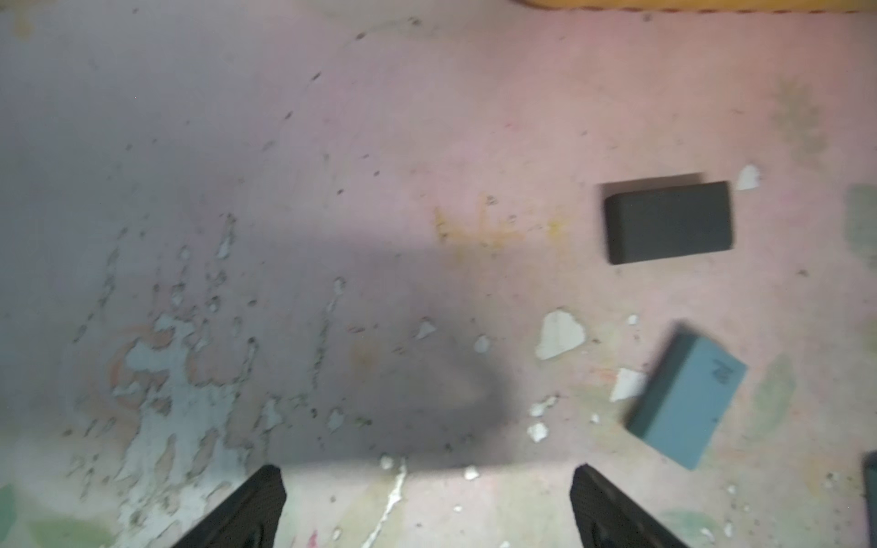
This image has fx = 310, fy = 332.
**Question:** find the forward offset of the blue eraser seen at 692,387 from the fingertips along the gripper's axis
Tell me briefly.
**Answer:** Something like 2.5 cm.

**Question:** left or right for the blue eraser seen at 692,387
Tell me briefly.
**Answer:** The blue eraser seen at 692,387? right.

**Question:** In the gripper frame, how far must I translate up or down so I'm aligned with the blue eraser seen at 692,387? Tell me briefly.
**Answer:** It's 0.5 cm up.

